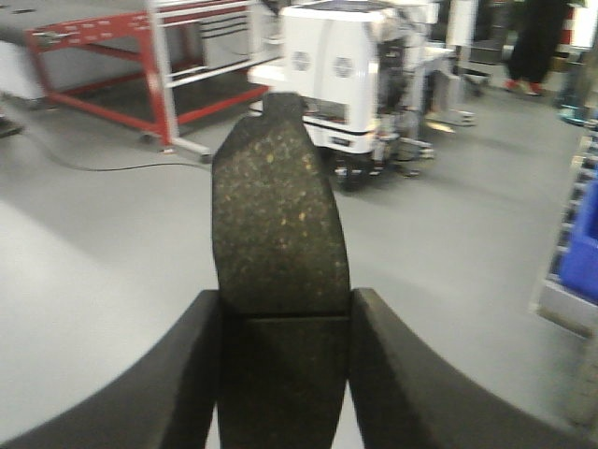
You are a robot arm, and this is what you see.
Which lies at a shorter distance from the camera: the spot at <164, 309> or the spot at <377, 93>?
(1) the spot at <377, 93> (2) the spot at <164, 309>
(2) the spot at <164, 309>
What's the range from the camera to the spot at <487, 298>?
(1) 5.4 ft (2) 2.9 ft (3) 0.8 ft (4) 1.6 ft
(1) 5.4 ft
Estimate how far from the lens the spot at <261, 252> is.
(1) 1.9 ft (2) 0.4 ft (3) 4.2 ft (4) 0.9 ft
(2) 0.4 ft
Assess if the spot at <343, 54> is at a larger distance from the camera than the spot at <152, 352>.
(1) Yes (2) No
(1) Yes
Estimate, in the real 3D scene, the distance from the spot at <343, 54> to the spot at <261, 252>.
(1) 14.8 ft (2) 6.6 ft (3) 9.9 ft
(2) 6.6 ft
Compute the depth of the spot at <423, 297> in camera coordinates.
(1) 2.2 ft (2) 5.4 ft (3) 3.4 ft
(2) 5.4 ft
